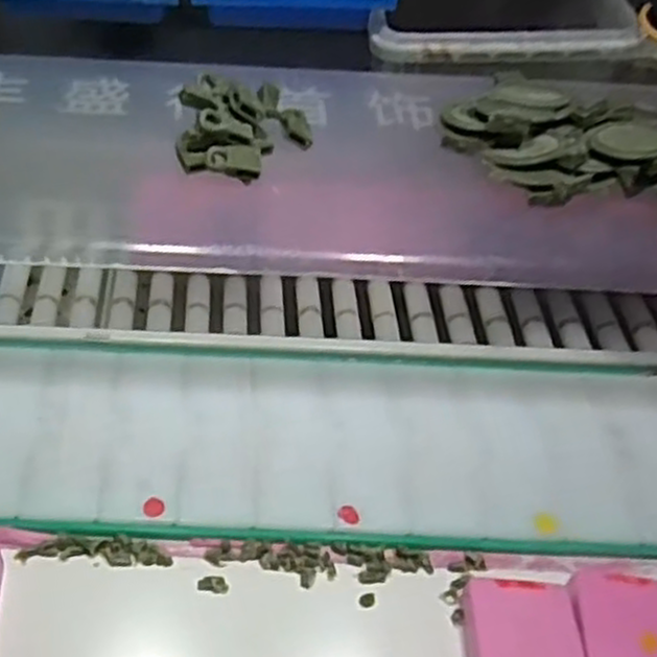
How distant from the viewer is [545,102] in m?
0.47

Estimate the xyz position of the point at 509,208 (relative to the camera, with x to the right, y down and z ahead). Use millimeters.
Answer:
(90, -60, 436)

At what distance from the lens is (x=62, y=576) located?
0.36 metres

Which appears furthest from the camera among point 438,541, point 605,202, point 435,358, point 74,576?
point 435,358

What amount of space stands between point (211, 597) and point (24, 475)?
11.3 centimetres

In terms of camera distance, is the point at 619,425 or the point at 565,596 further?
the point at 619,425

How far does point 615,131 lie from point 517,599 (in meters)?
0.25

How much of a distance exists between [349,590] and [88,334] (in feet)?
0.71

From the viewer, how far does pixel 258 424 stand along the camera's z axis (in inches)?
16.84

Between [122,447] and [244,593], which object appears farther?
[122,447]

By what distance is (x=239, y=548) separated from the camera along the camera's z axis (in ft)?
1.25

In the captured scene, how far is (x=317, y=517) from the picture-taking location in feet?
1.29

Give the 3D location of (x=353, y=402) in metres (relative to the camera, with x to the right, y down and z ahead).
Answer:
(0.013, 0.041, 0.448)

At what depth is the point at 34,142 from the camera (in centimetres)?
53.0

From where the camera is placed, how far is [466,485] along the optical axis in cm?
42.3

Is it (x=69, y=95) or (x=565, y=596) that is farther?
(x=69, y=95)

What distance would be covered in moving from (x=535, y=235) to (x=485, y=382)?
0.295 ft

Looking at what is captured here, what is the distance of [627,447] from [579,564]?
0.252ft

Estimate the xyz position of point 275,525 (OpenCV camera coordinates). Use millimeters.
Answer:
(-26, 97, 389)

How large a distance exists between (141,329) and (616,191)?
0.27 m

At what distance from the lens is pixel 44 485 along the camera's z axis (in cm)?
38.2

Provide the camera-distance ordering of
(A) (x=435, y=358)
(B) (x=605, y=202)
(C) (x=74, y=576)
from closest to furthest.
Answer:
1. (C) (x=74, y=576)
2. (B) (x=605, y=202)
3. (A) (x=435, y=358)

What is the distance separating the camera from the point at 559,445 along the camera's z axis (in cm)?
44.6
